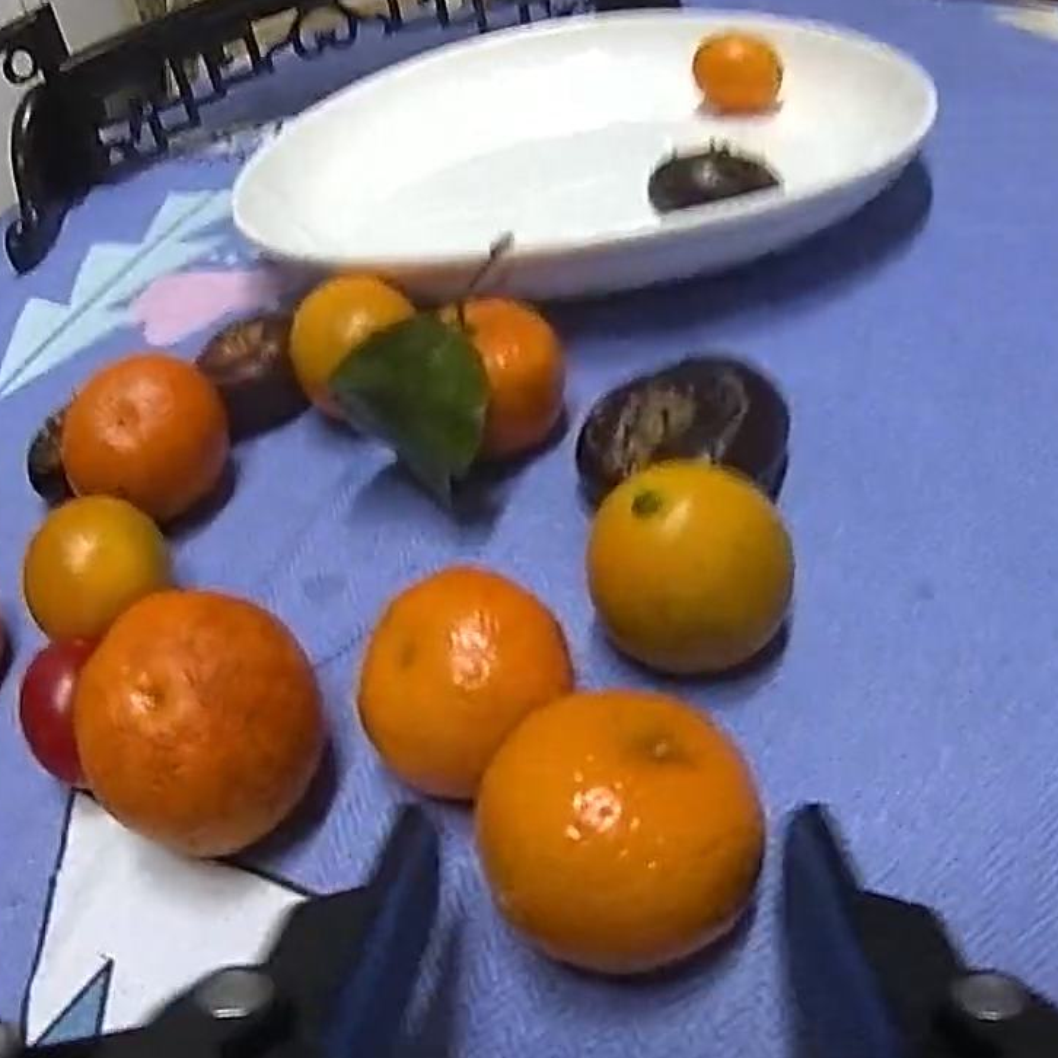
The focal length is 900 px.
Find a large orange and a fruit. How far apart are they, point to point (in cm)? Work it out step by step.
Large orange: at (198, 711), depth: about 13.1 cm
Fruit: at (620, 810), depth: about 11.2 cm
Offset across the image: about 6.7 cm
Depth offset = 13.1 - 11.2 = 1.9 cm
Straight-line distance = sqrt(offset across the image^2 + depth offset^2) = sqrt(6.7^2 + 1.9^2) = 7.0 cm
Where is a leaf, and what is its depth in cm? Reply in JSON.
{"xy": [408, 389], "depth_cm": 17.6}
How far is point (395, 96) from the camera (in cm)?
35.2
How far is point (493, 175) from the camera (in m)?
0.316
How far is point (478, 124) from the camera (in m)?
0.353
